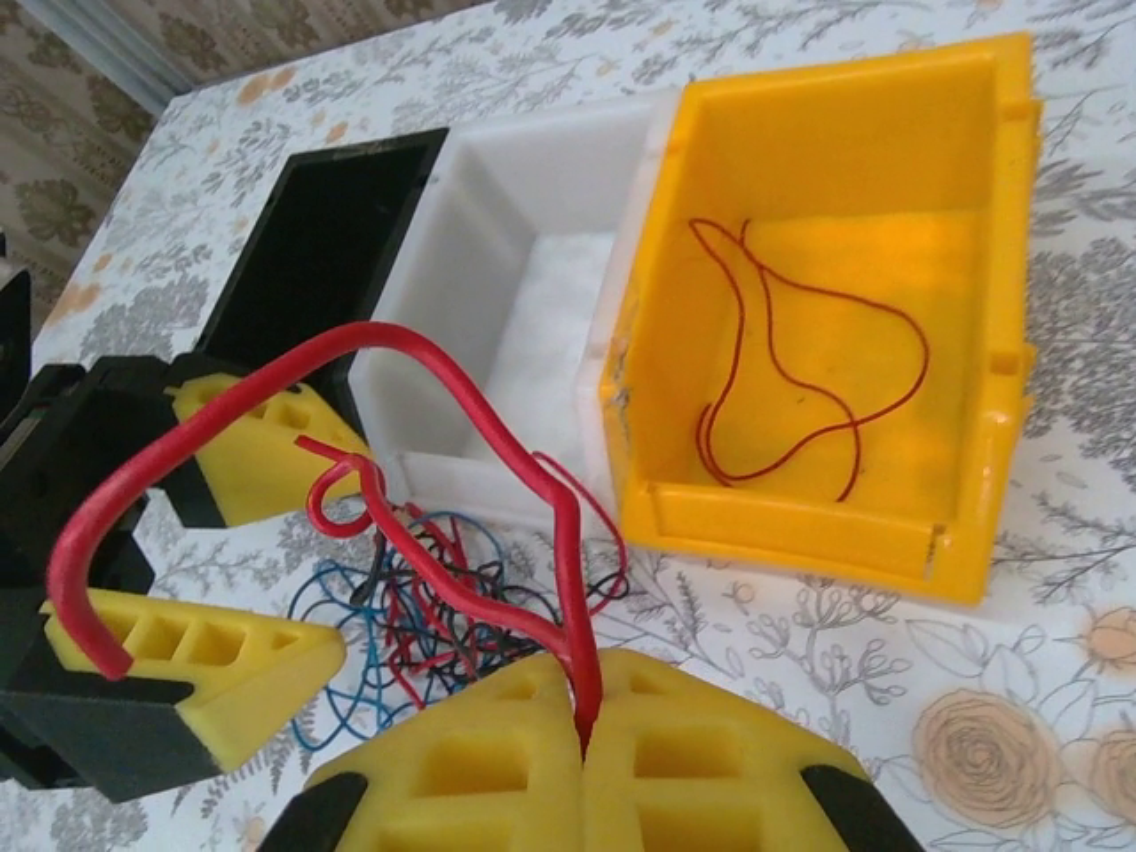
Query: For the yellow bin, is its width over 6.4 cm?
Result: yes
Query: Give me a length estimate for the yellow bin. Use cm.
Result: 18.1 cm
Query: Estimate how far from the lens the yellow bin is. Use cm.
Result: 19.0 cm
